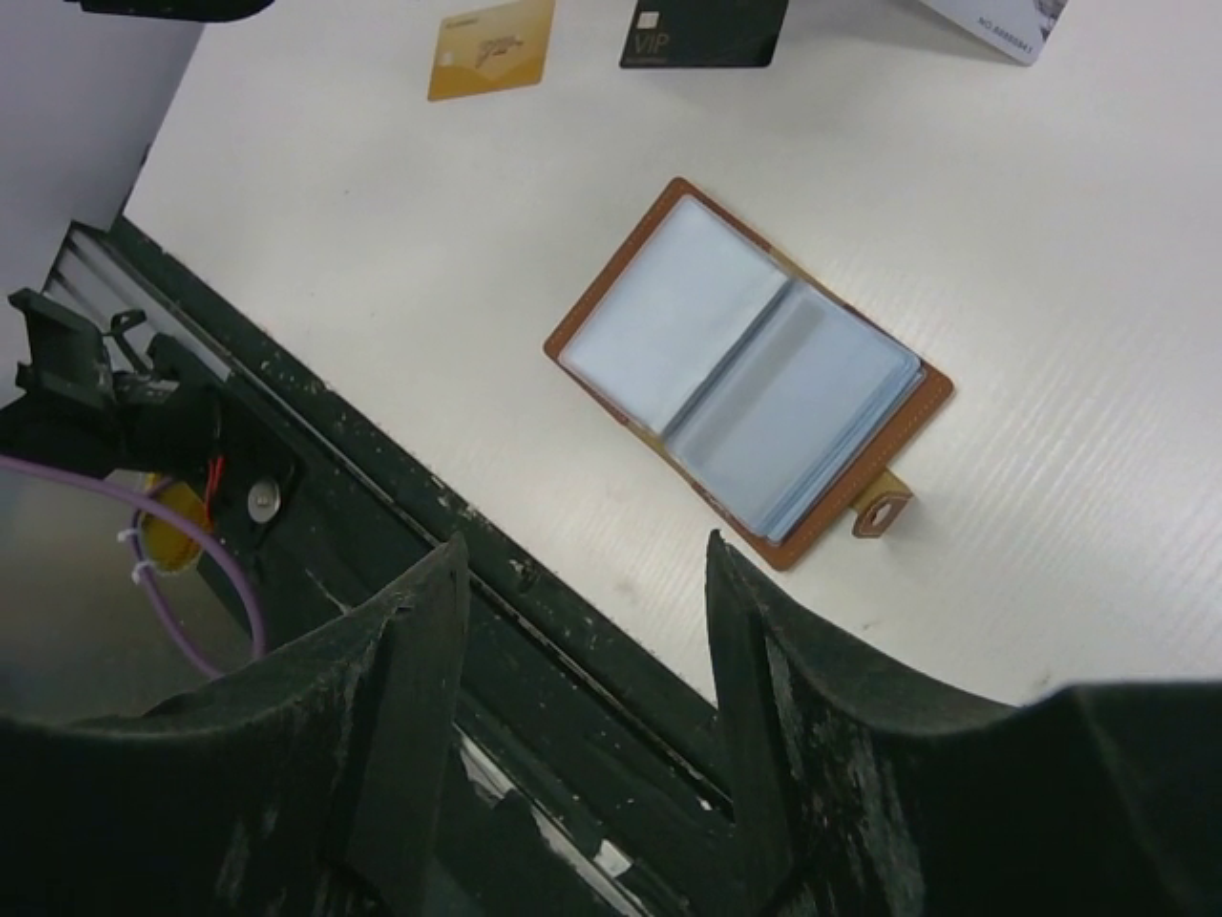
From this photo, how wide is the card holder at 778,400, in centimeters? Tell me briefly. For the card holder at 778,400, the width is 9.9 centimeters.
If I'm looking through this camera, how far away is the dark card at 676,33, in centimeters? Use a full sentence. The distance from the camera to the dark card at 676,33 is 37.7 centimeters.
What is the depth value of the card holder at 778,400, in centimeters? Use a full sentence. The estimated depth of the card holder at 778,400 from the camera is 31.7 centimeters.
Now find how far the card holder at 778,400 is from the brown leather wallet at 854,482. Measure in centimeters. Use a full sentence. The real-world distance between the brown leather wallet at 854,482 and the card holder at 778,400 is approximately 4.6 centimeters.
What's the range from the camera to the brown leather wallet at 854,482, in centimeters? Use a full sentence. The brown leather wallet at 854,482 appears at a camera distance of 30.5 centimeters.
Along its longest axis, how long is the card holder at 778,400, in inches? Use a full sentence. The maximum extent of the card holder at 778,400 is roughly 6.6 inches.
